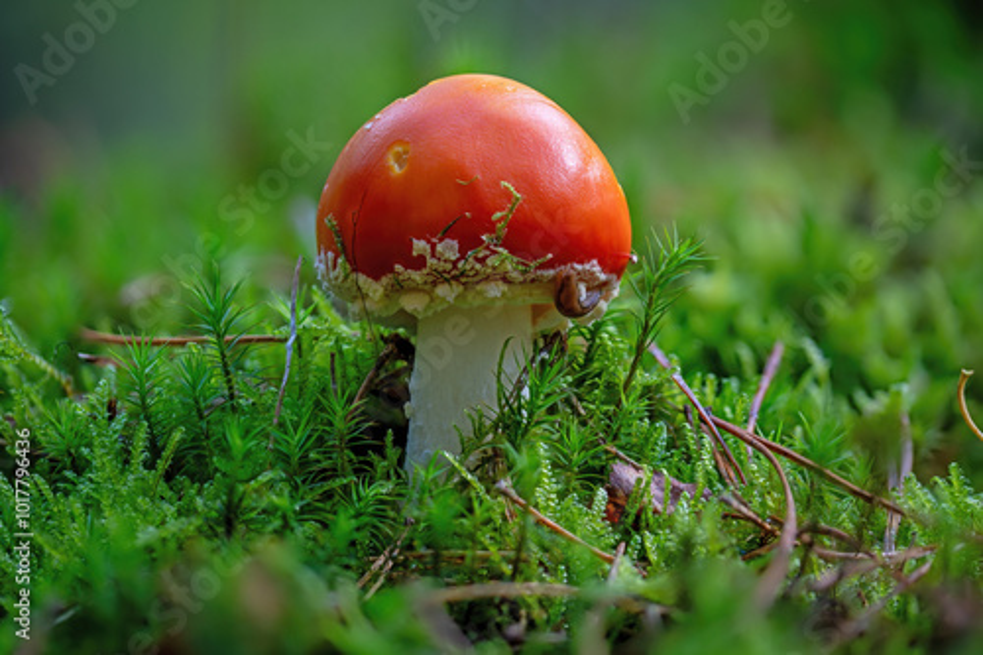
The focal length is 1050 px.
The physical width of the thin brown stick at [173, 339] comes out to 0.2 cm.
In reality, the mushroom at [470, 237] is 5.7 cm wide.
